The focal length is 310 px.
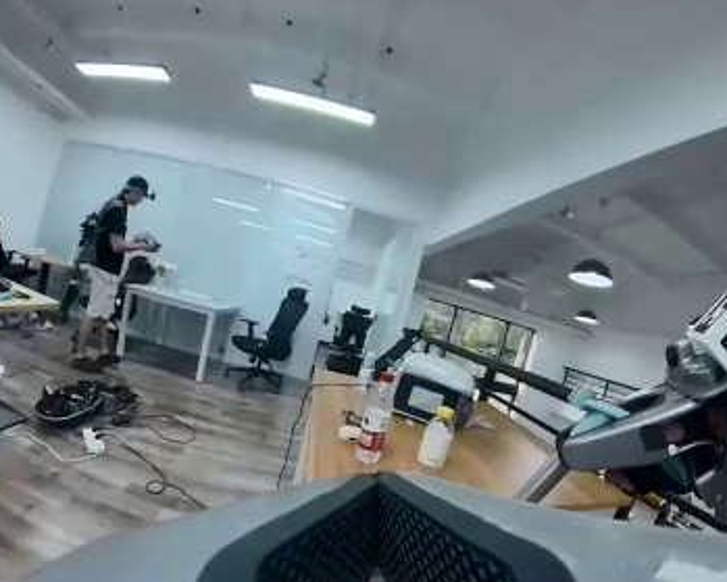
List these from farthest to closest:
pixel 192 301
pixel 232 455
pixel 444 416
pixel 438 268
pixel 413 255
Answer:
pixel 438 268 > pixel 413 255 > pixel 192 301 > pixel 232 455 > pixel 444 416

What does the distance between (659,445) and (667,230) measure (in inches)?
222.32

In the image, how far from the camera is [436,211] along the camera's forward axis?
13.945 ft

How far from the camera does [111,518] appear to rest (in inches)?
37.53

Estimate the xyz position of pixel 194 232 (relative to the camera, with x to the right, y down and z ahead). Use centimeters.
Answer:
(-217.9, -77.5, 383.9)

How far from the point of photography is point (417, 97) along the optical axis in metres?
3.352

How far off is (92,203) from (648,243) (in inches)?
334.63

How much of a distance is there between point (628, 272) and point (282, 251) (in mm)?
6827

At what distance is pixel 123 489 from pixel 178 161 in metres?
4.053

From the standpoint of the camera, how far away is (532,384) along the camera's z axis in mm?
1641

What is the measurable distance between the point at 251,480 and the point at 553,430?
1.690m

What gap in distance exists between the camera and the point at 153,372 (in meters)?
2.728

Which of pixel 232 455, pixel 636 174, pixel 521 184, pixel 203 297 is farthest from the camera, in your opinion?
pixel 203 297

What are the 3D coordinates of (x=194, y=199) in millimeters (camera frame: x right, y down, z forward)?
(-2214, -1225, 3864)

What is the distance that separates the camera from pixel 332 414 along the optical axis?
1.004 m

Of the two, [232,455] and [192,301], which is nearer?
[232,455]

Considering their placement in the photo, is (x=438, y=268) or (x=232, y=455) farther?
(x=438, y=268)

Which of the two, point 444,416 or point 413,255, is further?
point 413,255

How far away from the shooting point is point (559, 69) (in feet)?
6.454

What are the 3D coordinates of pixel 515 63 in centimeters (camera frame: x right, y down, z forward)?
(149.3, -232.2, 264.6)

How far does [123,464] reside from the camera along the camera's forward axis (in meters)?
1.336

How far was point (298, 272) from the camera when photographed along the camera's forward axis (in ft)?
13.181

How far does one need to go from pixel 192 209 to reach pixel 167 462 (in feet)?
10.812
